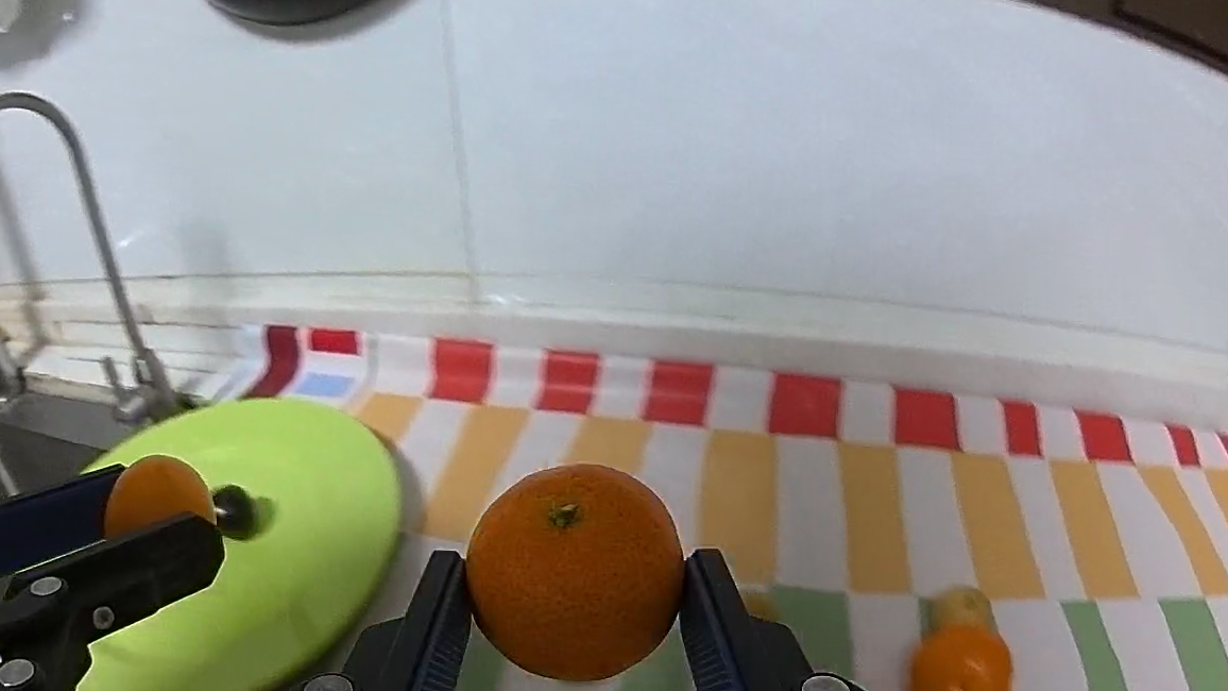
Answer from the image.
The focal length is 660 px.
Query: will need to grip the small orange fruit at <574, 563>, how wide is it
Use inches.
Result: approx. 1.5 in
